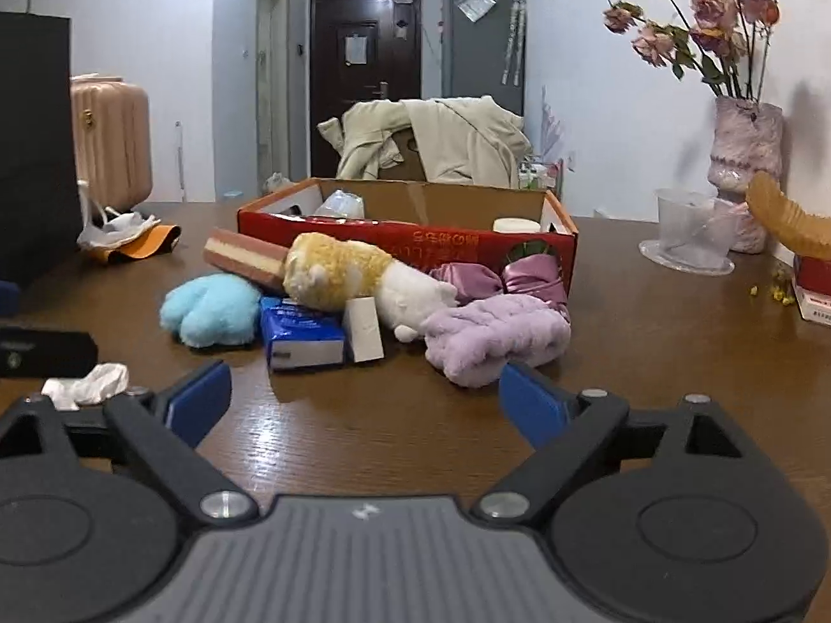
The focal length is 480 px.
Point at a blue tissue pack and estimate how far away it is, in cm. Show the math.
Position in the image: (300, 336)
Opposite edges: (261, 334), (342, 327)
Size in the image = √((342 - 261)² + (334 - 327)²) = 81 px
Physical size ≈ 5.6 cm
Distance from the camera = focal length · physical size / size in the image = 480 · 5.6 / 81 = 33.2 cm
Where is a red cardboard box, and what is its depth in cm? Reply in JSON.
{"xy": [449, 210], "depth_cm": 63.1}
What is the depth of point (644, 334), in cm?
35.6
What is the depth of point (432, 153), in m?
1.265
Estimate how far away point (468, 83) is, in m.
2.985
